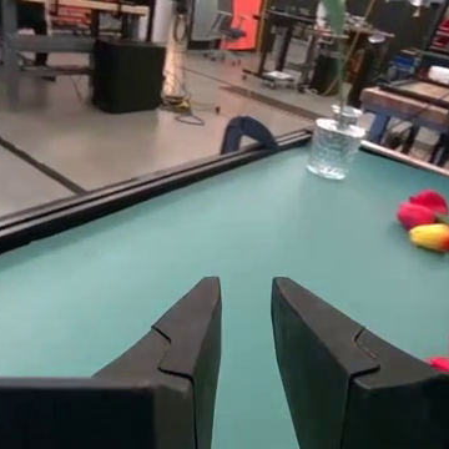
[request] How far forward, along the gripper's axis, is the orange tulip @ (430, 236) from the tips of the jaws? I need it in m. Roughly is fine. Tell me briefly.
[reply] Roughly 0.33m.
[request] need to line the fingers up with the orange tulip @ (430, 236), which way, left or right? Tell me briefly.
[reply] Right for the orange tulip @ (430, 236).
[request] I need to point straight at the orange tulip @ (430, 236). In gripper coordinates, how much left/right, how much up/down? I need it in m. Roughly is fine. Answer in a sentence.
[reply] You'd move 0.23m to the right and 0.11m down.
